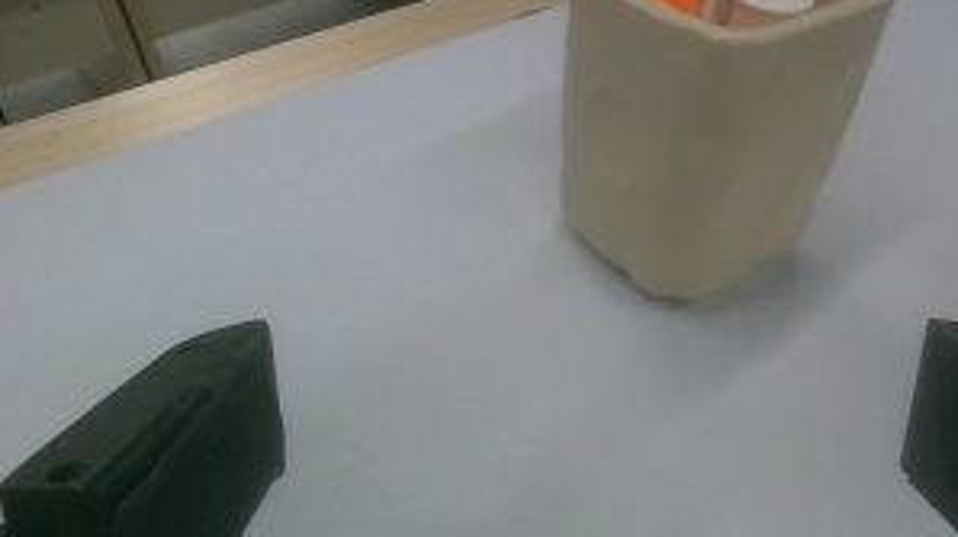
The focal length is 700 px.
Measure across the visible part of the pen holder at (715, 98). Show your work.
True span ≈ 9.6 cm
Opposite edges: (564, 104), (850, 122)
Span in the image = √((850 - 564)² + (122 - 104)²) = 287 px
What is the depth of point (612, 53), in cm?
21.4
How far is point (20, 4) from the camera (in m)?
1.17
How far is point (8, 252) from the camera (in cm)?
28.3
